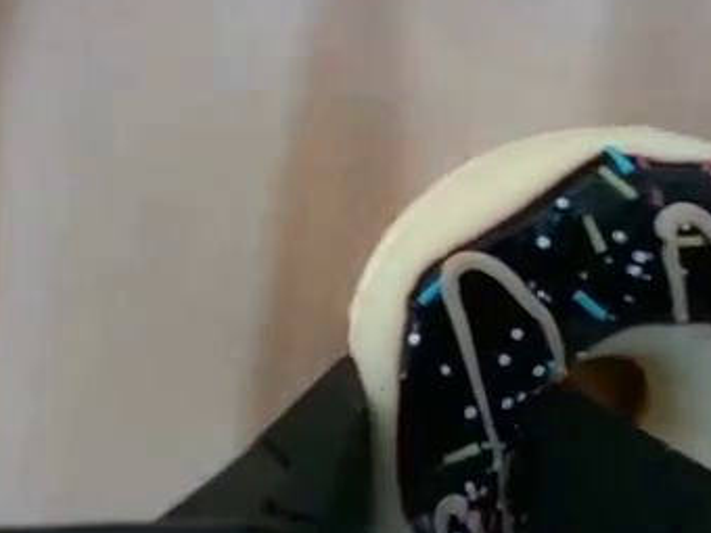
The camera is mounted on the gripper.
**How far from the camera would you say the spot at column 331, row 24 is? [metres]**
Around 0.112m.

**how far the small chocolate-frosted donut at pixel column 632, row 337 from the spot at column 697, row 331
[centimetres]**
0.9cm

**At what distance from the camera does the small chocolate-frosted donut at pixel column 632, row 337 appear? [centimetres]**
Around 9.4cm.

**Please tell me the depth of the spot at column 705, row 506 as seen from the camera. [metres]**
Roughly 0.061m from the viewpoint.

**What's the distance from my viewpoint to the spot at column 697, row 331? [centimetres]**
Maybe 9.3cm.

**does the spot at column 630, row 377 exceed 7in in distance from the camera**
No.

